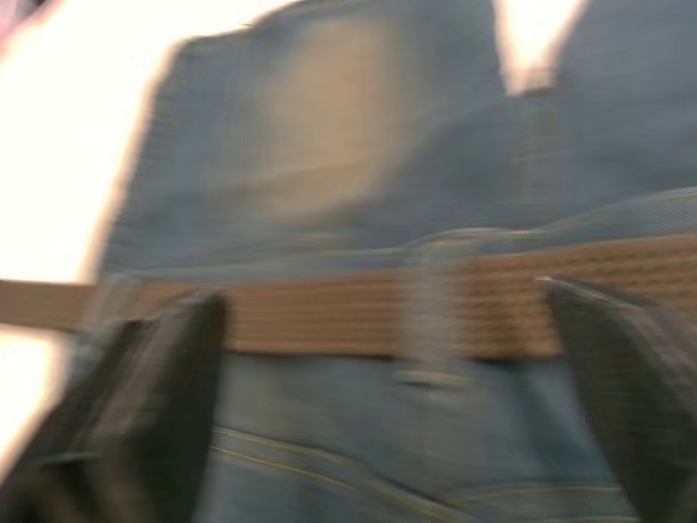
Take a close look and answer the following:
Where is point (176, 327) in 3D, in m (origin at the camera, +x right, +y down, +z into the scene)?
(-0.028, 0.010, 0.074)

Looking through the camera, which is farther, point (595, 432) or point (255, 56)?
point (255, 56)

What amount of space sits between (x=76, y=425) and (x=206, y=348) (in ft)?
0.084

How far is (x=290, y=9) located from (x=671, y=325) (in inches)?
13.65

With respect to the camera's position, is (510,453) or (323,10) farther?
(323,10)

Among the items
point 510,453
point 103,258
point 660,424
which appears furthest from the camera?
point 103,258

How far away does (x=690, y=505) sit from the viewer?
0.062m

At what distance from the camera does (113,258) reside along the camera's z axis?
27.8cm

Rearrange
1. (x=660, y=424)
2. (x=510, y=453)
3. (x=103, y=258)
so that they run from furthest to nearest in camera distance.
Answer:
(x=103, y=258)
(x=510, y=453)
(x=660, y=424)

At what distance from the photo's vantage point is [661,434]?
65mm

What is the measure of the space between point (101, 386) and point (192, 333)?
0.016 metres

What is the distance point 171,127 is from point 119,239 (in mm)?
89

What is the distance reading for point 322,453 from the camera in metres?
0.142

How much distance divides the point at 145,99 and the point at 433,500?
1.135 feet

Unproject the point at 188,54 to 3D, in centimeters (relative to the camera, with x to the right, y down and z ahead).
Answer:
(-12.5, -16.2, 35.3)

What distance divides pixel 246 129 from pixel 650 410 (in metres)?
0.268

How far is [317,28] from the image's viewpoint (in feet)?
1.028

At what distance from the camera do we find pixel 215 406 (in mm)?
87

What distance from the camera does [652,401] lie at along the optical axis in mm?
66

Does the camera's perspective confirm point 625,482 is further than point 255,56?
No

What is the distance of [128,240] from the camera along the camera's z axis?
0.282 m

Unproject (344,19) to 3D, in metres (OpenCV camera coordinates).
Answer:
(-0.003, -0.164, 0.306)

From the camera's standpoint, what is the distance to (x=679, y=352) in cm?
6.5
